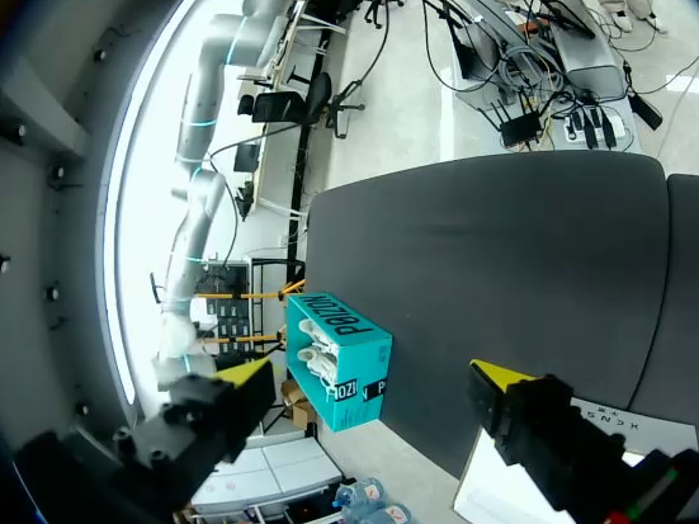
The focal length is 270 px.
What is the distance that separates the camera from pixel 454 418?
470 millimetres

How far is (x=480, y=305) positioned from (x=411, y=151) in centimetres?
149.6

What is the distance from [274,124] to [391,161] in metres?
2.232

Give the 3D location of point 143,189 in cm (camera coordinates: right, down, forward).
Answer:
(-253.3, -90.2, 246.9)

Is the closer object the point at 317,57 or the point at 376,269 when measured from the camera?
the point at 376,269

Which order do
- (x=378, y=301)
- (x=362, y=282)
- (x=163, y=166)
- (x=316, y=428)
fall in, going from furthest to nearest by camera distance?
(x=316, y=428) > (x=163, y=166) > (x=362, y=282) > (x=378, y=301)

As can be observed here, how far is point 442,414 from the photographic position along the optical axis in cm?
50.1

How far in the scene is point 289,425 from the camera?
3.142m

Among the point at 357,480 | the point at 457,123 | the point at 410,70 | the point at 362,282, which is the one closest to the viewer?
the point at 362,282

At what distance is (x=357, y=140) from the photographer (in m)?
2.295

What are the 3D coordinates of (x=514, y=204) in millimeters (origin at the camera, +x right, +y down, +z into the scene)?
(280, -101, 388)

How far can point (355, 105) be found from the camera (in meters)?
2.244

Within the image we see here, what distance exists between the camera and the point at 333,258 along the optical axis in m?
0.968

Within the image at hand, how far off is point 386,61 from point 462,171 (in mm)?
2193

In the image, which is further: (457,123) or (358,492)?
(358,492)

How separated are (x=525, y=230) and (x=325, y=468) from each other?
3336 millimetres

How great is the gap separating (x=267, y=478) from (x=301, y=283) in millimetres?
2313

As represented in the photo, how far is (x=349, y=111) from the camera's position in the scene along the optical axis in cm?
244.8

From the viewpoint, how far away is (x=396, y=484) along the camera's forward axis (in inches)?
65.96

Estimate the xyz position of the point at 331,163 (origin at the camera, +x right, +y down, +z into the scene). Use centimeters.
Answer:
(-20.0, -106.7, 274.4)

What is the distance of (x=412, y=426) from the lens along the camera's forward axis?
578 millimetres

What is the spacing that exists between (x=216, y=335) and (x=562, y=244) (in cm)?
309.0
